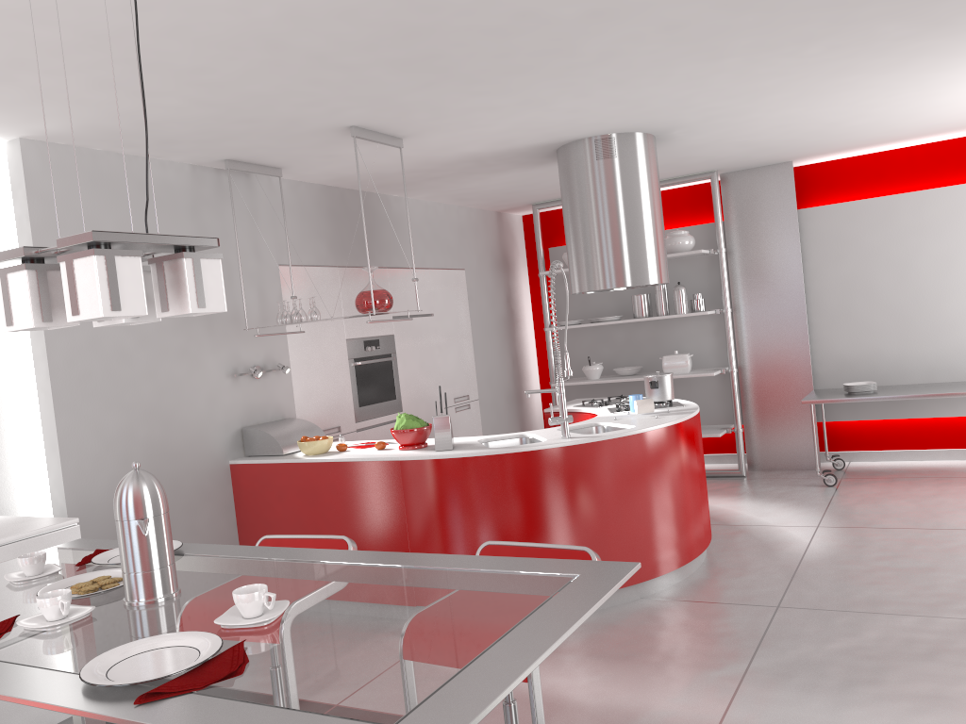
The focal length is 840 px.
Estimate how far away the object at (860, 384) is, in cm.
649.4
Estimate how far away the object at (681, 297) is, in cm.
709.4
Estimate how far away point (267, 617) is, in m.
1.52
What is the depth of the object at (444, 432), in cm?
438.3
